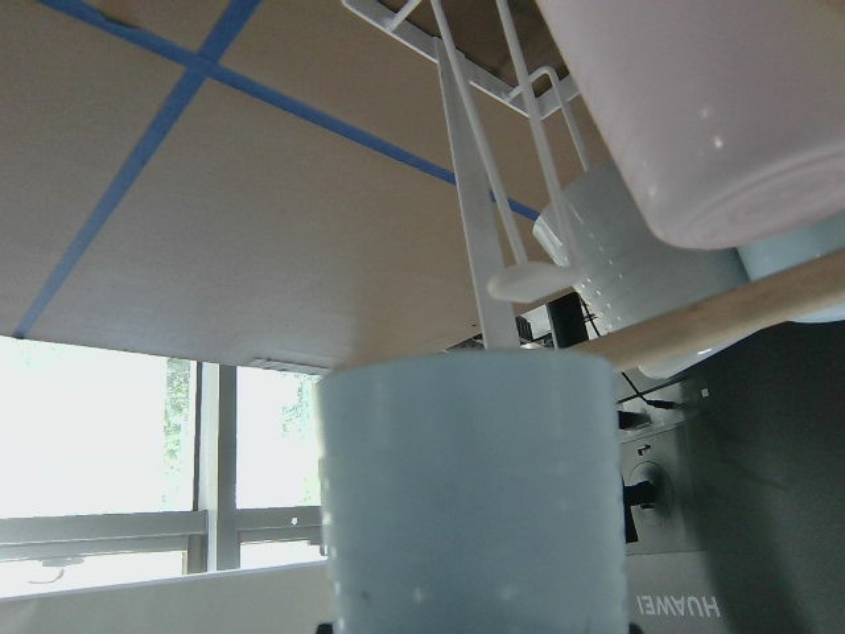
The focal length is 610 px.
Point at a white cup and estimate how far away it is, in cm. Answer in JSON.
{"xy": [470, 462], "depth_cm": 9.3}
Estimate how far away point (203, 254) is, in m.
0.45
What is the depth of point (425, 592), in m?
0.09
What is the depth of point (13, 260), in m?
0.43
